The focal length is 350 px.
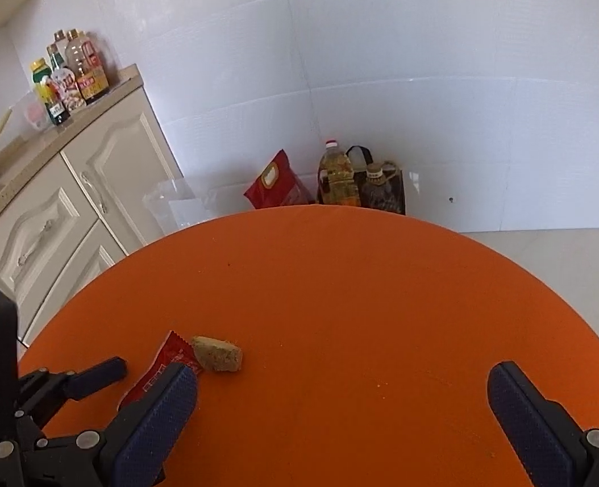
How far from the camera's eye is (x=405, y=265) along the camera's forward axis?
253mm

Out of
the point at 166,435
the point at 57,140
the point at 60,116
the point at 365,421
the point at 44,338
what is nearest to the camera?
the point at 166,435

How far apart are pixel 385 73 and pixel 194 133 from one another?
64.9 cm

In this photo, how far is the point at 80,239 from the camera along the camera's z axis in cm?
80.5

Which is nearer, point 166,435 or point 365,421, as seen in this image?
point 166,435

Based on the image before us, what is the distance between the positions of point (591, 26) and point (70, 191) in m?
1.483

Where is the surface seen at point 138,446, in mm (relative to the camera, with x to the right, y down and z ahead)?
(-43, 51, 72)

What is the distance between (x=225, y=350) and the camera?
0.218m

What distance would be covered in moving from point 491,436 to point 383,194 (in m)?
0.916

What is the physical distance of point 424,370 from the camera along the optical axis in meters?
0.190

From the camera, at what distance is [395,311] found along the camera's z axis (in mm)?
227

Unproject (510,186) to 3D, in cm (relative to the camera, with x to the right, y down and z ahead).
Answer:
(70.5, -20.3, 101.8)

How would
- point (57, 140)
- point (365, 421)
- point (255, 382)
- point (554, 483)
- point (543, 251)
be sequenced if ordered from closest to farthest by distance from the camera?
point (554, 483) < point (365, 421) < point (255, 382) < point (57, 140) < point (543, 251)

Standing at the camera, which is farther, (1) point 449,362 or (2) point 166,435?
(1) point 449,362

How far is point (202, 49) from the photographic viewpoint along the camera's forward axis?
905 millimetres

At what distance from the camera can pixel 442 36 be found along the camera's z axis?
75.5 centimetres

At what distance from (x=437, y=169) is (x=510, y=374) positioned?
1067mm

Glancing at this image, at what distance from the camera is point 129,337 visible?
0.269m

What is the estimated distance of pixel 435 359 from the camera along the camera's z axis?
0.193 m

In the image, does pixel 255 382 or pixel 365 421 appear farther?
pixel 255 382

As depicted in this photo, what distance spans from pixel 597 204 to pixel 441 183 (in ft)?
2.136

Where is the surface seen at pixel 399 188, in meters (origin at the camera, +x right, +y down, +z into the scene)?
(0.305, -0.172, 1.036)

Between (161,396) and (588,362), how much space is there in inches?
9.15
